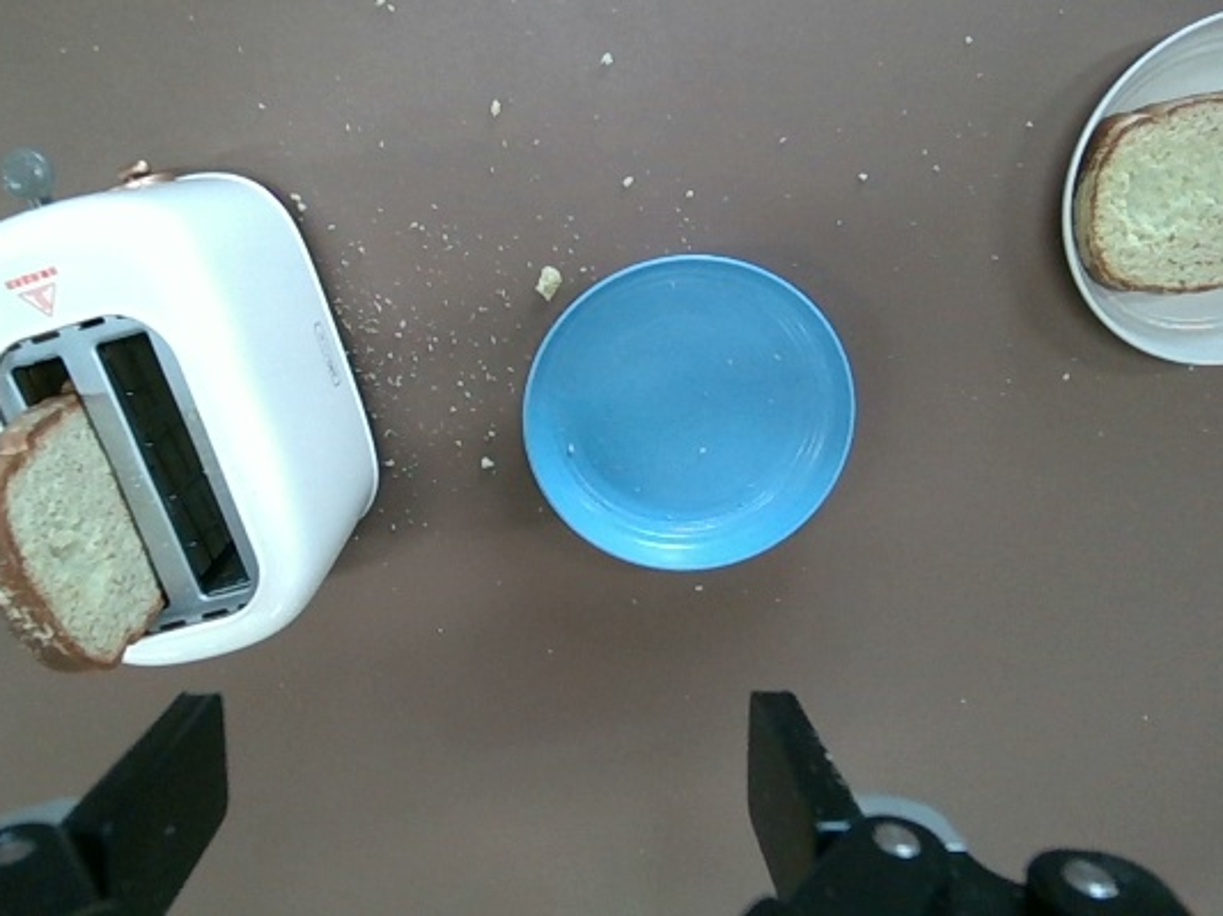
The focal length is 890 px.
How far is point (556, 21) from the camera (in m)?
0.497
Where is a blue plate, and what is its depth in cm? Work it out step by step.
Position in the image: (689, 398)
Opposite edges: (524, 412), (854, 412)
Apparent span = 854 - 524 = 330 px
Actual span ≈ 19.7 cm
Distance from the camera = focal length * actual span / apparent span = 890 * 19.7 / 330 = 53.1 cm
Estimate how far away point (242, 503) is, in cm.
40.1
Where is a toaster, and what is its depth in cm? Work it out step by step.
Position in the image: (164, 297)
Opposite edges: (84, 196), (251, 643)
Apparent span = sqrt((251 - 84)^2 + (643 - 196)^2) = 477 px
Actual span ≈ 21.6 cm
Distance from the camera = focal length * actual span / apparent span = 890 * 21.6 / 477 = 40.3 cm
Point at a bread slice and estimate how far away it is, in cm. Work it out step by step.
Position in the image: (67, 572)
Opposite edges: (5, 427), (105, 667)
Apparent span = sqrt((105 - 5)^2 + (667 - 427)^2) = 260 px
Actual span ≈ 10.6 cm
Distance from the camera = focal length * actual span / apparent span = 890 * 10.6 / 260 = 36.3 cm
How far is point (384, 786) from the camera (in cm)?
63.1
